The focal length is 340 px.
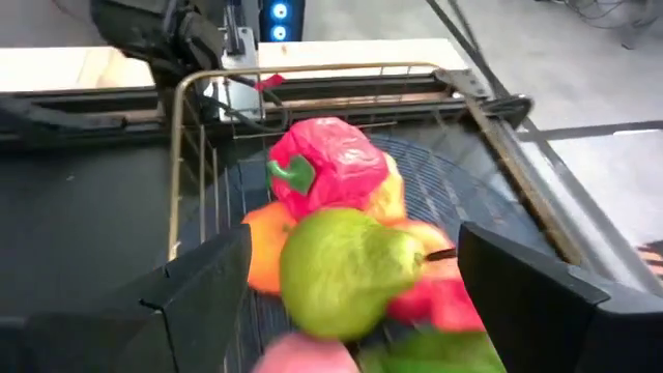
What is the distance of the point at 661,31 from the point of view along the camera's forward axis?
95.74 inches

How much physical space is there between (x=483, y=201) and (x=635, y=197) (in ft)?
5.491

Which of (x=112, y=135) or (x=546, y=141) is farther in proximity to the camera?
(x=546, y=141)

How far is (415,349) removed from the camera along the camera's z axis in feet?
0.595

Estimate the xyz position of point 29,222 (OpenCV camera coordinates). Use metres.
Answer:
(-0.247, 0.032, 0.274)

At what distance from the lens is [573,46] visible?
7.236 feet

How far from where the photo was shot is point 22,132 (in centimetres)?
30.8

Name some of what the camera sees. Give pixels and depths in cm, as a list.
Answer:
- red pepper [332,165]: 19.5 cm
- orange fruit [267,249]: 22.1 cm
- green pear [347,270]: 16.5 cm

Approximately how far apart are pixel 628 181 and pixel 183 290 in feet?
6.671

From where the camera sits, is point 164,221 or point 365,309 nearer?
point 365,309

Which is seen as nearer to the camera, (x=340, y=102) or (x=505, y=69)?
(x=340, y=102)

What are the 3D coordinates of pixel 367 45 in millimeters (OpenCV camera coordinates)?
(51, -186, 452)

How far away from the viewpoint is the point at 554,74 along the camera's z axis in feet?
6.530

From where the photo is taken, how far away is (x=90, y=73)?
1.206 ft

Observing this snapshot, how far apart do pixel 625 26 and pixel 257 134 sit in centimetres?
323.9

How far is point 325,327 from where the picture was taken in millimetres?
166

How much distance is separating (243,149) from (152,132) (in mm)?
91

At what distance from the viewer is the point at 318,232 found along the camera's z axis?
0.178 m
